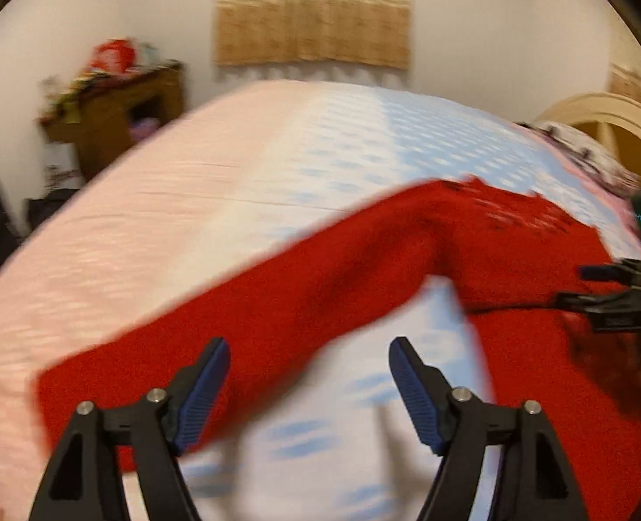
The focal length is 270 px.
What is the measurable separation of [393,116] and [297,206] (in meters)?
0.514

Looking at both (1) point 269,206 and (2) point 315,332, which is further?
(1) point 269,206

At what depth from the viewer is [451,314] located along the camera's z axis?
7.70 inches

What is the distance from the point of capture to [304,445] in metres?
0.122

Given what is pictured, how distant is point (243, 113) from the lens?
0.612 m

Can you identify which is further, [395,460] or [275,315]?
[275,315]

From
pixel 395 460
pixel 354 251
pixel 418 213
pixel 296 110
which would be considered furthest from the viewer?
pixel 296 110

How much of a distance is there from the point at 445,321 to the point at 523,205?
1.027 ft

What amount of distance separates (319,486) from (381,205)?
0.868ft

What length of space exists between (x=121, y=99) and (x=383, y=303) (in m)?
1.855

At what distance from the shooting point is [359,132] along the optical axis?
1.643 ft

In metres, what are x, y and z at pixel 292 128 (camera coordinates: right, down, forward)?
(-0.055, -0.271, 0.503)

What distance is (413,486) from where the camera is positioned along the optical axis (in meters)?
0.102

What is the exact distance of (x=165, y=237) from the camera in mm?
246

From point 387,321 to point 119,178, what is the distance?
18.61 inches

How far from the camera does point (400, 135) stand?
0.515 metres

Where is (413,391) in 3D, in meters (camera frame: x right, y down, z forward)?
(0.033, 0.045, 0.082)

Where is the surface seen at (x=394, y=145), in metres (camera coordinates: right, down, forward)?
(0.139, -0.214, 0.458)

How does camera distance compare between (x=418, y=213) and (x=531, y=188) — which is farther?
(x=531, y=188)

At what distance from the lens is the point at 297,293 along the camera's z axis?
0.177m

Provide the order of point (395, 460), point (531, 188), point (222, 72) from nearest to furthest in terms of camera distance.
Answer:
point (395, 460)
point (531, 188)
point (222, 72)

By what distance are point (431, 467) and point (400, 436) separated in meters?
0.029

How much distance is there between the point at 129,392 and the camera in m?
0.119
